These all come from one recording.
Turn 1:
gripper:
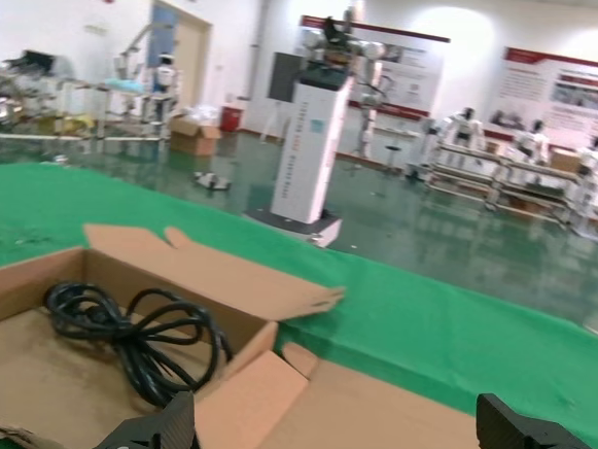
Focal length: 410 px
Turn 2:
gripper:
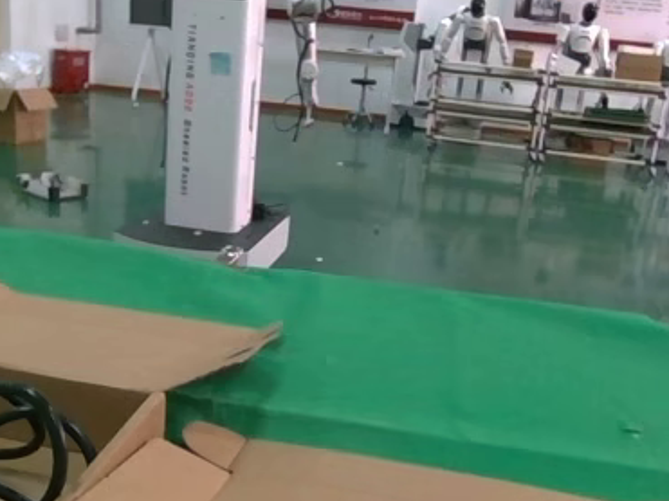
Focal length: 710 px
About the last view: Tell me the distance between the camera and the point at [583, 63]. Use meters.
approx. 6.25 metres
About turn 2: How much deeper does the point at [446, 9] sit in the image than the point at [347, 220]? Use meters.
approx. 2.42 metres
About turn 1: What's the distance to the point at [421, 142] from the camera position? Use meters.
approx. 6.37 metres
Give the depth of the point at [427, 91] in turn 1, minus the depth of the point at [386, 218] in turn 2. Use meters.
2.06 metres
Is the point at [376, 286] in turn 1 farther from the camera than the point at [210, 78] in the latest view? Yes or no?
no
